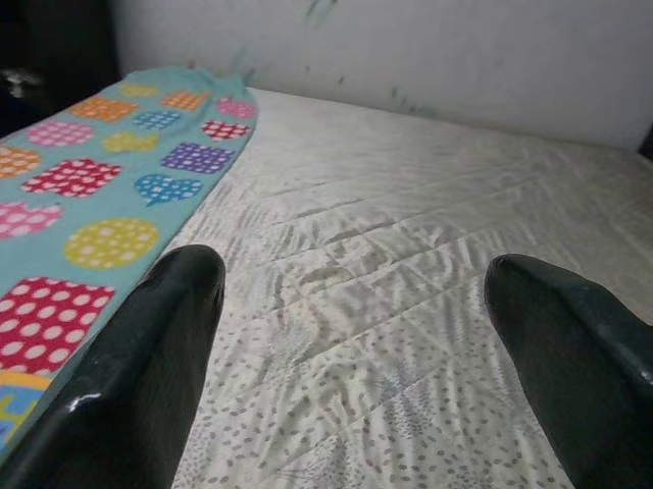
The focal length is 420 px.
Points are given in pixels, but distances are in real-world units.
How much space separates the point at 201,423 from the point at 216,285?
16.13 inches

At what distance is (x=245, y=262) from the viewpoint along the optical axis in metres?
0.673

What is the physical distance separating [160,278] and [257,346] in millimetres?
479

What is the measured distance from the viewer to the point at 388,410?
48.6cm

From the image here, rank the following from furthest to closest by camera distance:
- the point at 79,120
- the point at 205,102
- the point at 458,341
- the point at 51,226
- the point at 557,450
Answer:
the point at 205,102 > the point at 79,120 > the point at 51,226 > the point at 458,341 > the point at 557,450

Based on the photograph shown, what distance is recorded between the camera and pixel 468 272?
2.400 feet

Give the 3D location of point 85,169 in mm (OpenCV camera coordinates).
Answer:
(-502, -154, 833)

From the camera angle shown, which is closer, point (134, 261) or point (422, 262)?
point (134, 261)

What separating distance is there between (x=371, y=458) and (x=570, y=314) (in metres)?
0.423

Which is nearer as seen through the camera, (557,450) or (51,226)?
(557,450)

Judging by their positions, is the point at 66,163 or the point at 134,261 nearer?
the point at 134,261

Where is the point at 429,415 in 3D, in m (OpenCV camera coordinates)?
(0.114, 0.201, 0.486)

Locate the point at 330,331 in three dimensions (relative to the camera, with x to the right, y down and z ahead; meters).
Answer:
(-0.002, 0.121, 0.575)

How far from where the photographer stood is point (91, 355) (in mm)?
60

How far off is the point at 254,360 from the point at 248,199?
39.9 cm

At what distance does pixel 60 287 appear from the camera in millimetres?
574

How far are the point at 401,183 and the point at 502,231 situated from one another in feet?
0.832

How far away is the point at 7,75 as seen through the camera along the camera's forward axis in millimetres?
1182

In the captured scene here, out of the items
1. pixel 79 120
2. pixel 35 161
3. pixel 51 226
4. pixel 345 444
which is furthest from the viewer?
pixel 79 120

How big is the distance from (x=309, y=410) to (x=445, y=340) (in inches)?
8.89

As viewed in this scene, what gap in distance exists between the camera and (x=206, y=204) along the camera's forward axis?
0.797m

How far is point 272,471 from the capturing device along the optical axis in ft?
1.355

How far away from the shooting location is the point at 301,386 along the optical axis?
0.497 metres
